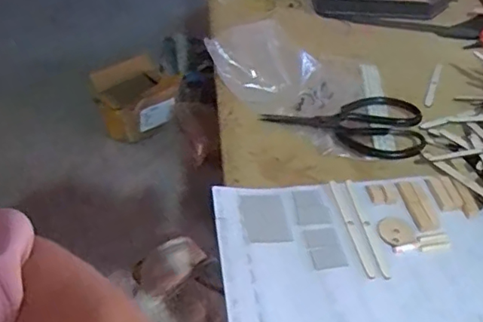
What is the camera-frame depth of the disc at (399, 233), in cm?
50.2
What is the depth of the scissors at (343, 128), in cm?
64.0
